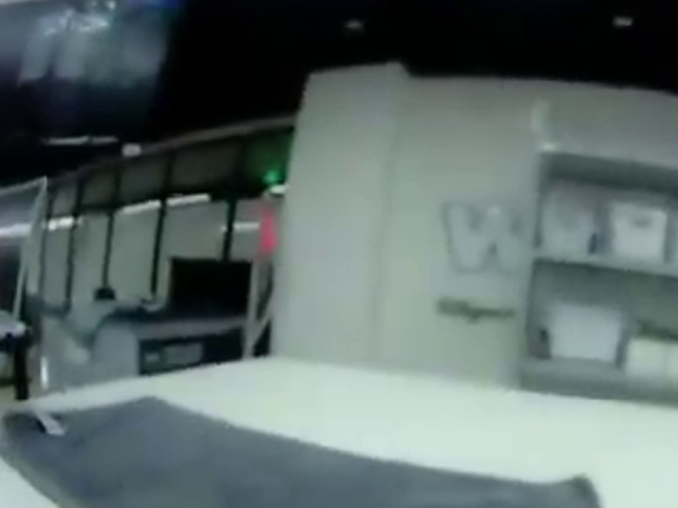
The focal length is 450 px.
[request] What's the distance from my viewpoint to pixel <498, 81>?
[reply] 2.84 metres
[request] Judging from the image, how far is pixel <581, 77> from pixel <424, 254>?
[reply] 1.61 metres
[request] Given pixel <494, 458> and pixel <581, 77>, return the one closer to the camera.
[reply] pixel <494, 458>
